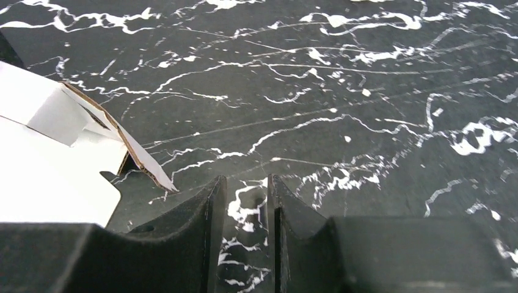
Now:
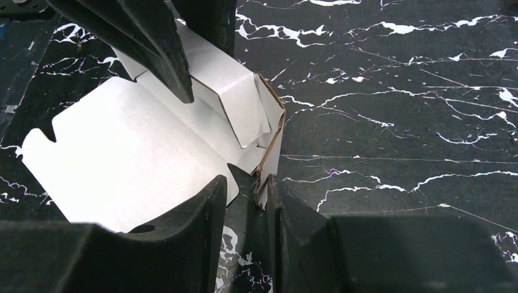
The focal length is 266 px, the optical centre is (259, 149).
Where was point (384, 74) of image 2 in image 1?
[214, 50]
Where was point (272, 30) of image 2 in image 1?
[93, 19]
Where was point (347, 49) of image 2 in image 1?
[176, 29]
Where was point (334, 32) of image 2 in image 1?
[161, 14]
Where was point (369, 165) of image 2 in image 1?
[209, 138]
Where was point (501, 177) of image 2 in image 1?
[316, 124]
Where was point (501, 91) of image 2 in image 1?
[310, 51]
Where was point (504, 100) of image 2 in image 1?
[313, 58]
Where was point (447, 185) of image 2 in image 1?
[277, 141]
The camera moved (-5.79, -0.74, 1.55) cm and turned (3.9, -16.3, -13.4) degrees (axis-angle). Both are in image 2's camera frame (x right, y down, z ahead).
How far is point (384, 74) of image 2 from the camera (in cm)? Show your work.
Same point in image 1: (214, 50)
Lens distortion: small
Corrected for the turn = (214, 50) rotated by (-3.9, 16.3, 13.4) degrees = (311, 71)
Parallax in x = 311 - 384 = -73 px
Pixels from centre = 311 - 259 = 52 px
Depth = (focal length * move right - pixels from centre * move ahead) / parallax = (266 * (-5.79) - 52 * 1.55) / (-73) = (-1540.14 - 80.6) / (-73) = -1620.74 / (-73) = 22.2 cm
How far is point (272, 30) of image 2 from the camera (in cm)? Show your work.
Same point in image 1: (93, 19)
Lens distortion: small
Corrected for the turn = (93, 19) rotated by (-3.9, 16.3, 13.4) degrees = (214, 31)
Parallax in x = 214 - 272 = -58 px
Pixels from centre = 214 - 259 = -45 px
Depth = (focal length * move right - pixels from centre * move ahead) / parallax = (266 * (-5.79) - (-45) * 1.55) / (-58) = (-1540.14 - (-69.75)) / (-58) = -1470.39 / (-58) = 25.4 cm
